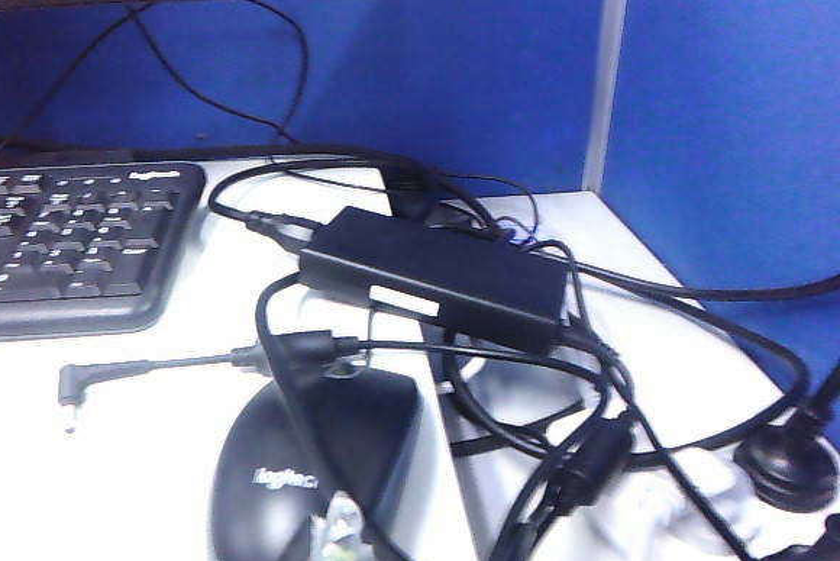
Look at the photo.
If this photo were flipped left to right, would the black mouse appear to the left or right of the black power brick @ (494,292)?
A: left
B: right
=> B
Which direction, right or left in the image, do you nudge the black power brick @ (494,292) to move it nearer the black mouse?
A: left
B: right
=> A
